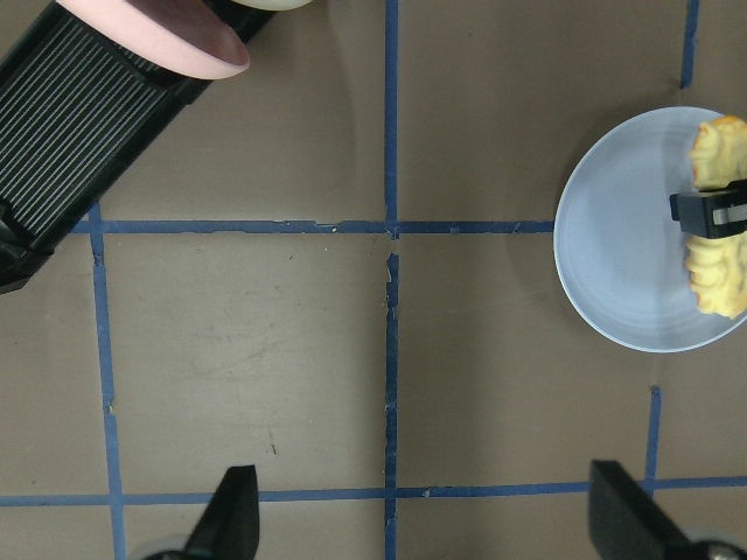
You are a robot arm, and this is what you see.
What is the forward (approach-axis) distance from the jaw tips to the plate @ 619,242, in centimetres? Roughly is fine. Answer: 31 cm
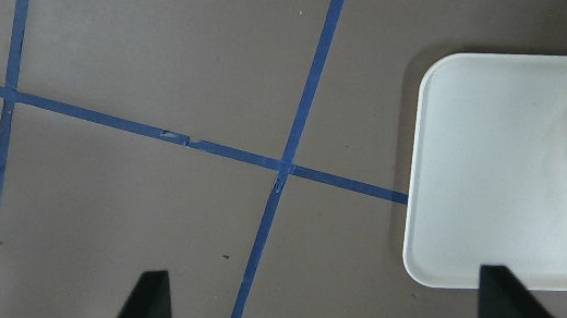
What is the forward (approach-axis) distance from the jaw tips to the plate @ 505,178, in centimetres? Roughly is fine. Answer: 29 cm
